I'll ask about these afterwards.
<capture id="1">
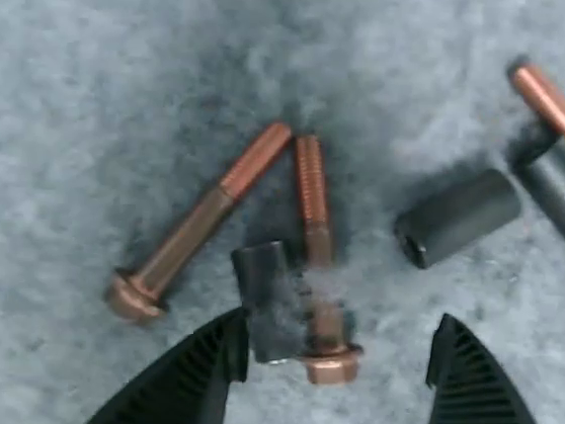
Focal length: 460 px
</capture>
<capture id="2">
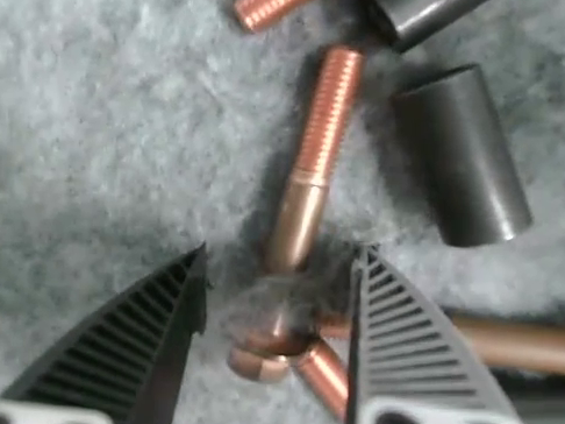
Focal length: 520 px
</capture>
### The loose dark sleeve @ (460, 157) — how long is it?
about 3.5 centimetres

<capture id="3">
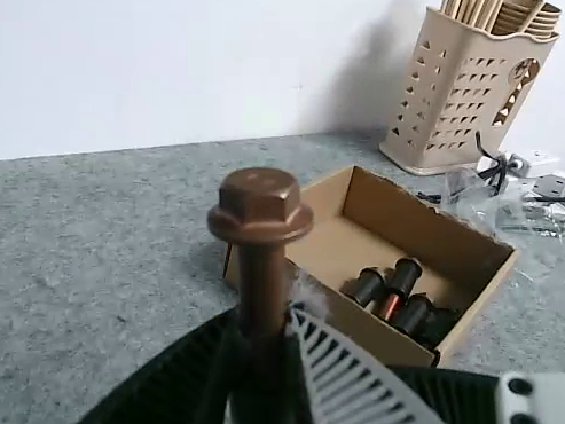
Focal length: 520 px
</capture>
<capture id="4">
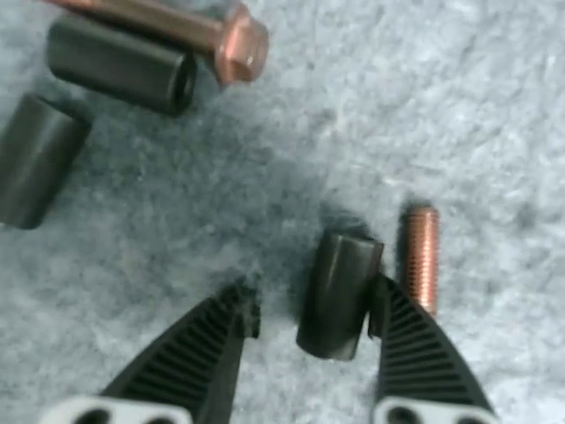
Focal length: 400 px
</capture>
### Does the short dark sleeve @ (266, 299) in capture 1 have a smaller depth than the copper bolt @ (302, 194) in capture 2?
no

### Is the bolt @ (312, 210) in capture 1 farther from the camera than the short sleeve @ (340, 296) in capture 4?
yes

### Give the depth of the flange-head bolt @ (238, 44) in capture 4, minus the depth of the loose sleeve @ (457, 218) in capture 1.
-3.7 centimetres

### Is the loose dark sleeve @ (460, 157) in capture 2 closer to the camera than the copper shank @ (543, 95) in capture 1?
yes

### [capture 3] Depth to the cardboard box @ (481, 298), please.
about 30.5 centimetres

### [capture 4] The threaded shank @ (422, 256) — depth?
about 11.4 centimetres

